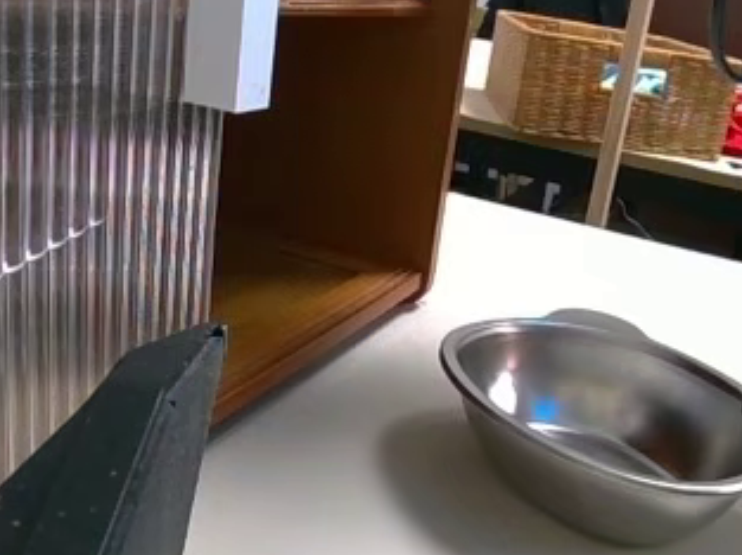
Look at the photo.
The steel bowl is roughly 0.13 m across.
